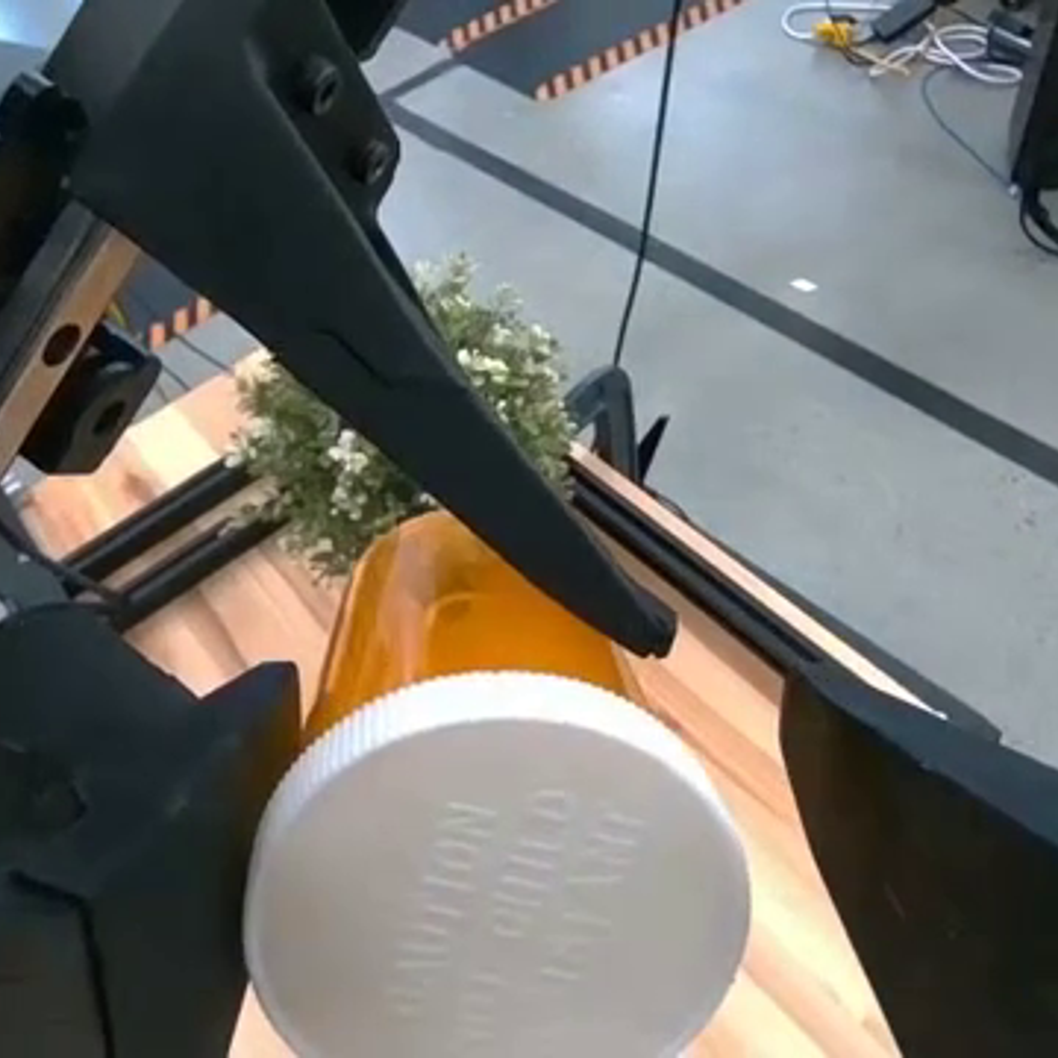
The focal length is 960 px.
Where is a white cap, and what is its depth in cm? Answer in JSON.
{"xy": [501, 886], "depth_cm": 8.5}
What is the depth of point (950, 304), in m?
1.894
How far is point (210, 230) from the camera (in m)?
0.095
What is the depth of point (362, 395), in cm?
10.3
